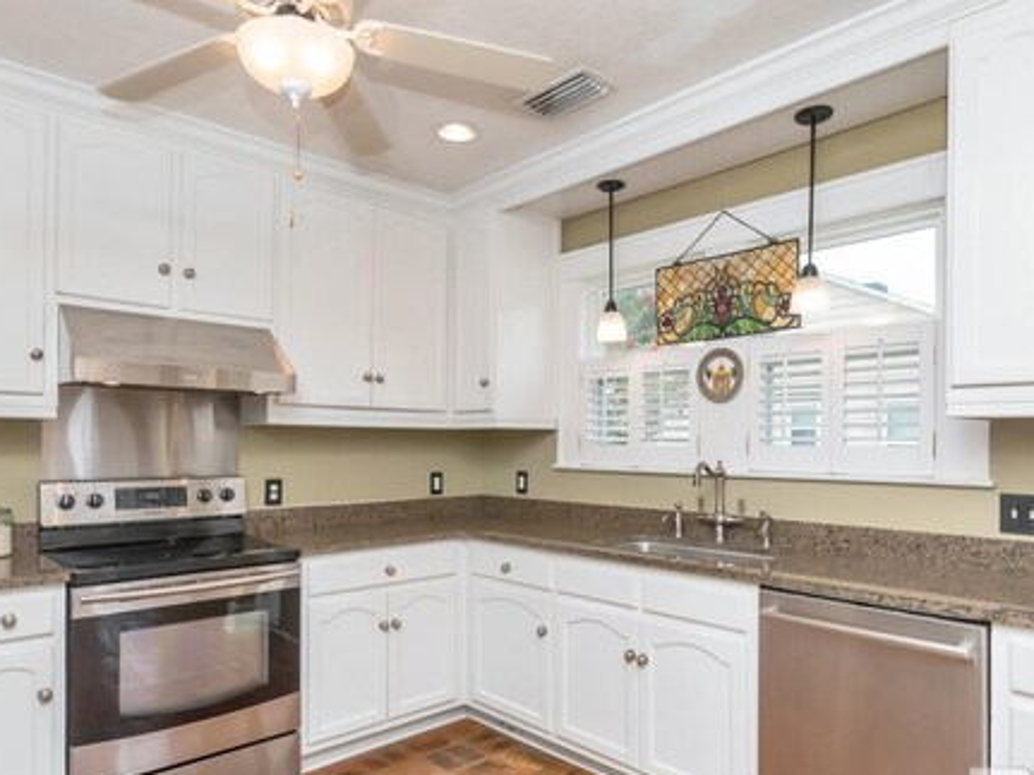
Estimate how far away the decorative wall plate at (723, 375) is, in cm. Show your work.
Edges: (720, 347), (720, 404)
Actual size ~ 23.8 cm
Size in pixels = 404 - 347 = 57 px
Focal length ~ 720 px
Distance from the camera = focal length * actual size / size in pixels = 720 * 23.8 / 57 = 300.6 cm
